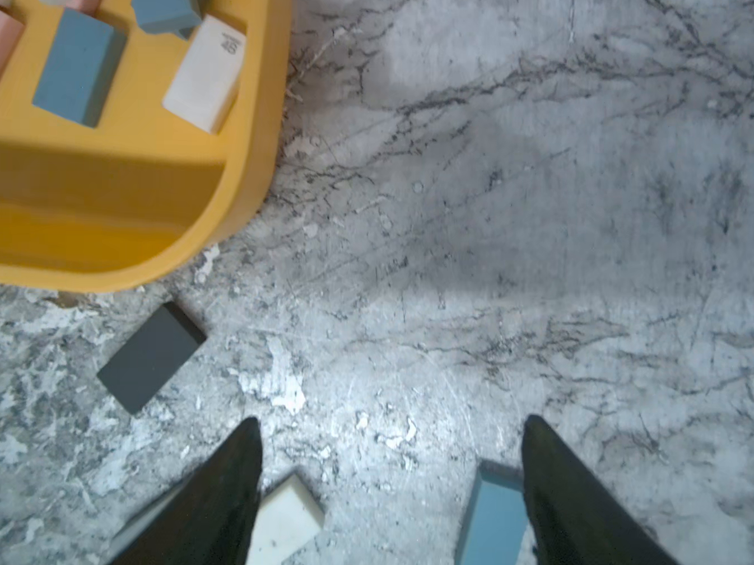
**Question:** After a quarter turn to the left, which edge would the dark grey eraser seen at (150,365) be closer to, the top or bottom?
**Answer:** Bottom.

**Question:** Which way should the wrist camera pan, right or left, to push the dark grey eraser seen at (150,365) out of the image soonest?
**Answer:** Right.

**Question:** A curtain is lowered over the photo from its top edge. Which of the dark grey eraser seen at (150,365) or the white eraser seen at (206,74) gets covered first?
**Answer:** The white eraser.

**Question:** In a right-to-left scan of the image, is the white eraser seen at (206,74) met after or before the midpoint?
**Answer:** After.

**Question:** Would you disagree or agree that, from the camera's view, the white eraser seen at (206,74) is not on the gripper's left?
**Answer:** Disagree.

